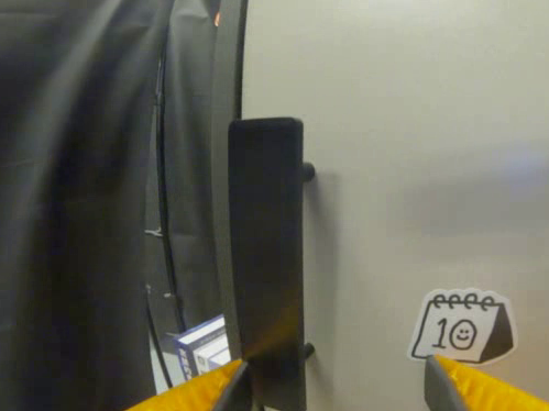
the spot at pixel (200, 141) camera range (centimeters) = 84.3
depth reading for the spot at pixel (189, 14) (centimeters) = 77.2
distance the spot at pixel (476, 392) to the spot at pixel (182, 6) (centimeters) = 97.8
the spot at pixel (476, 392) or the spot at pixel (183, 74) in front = spot at pixel (476, 392)
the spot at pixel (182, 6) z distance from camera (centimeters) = 75.5
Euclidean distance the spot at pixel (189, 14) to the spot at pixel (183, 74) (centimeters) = 19.0
